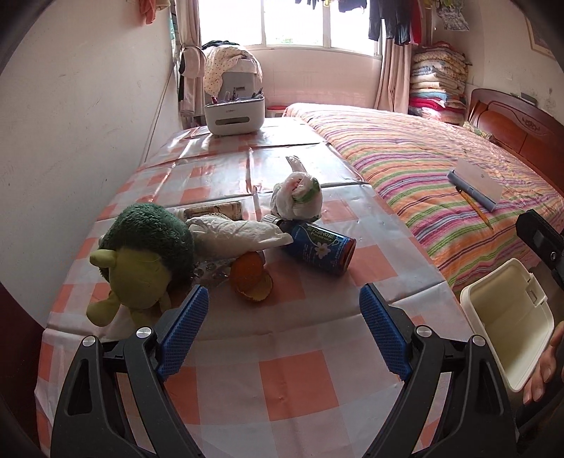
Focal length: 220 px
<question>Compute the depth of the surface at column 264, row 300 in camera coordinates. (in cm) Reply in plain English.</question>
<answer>The camera is separated from the surface at column 264, row 300 by 21 centimeters.</answer>
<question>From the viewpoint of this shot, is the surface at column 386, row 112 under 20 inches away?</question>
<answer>No.</answer>
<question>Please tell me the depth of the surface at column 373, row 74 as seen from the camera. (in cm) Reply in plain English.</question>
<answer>The distance between the lens and the surface at column 373, row 74 is 210 centimeters.</answer>
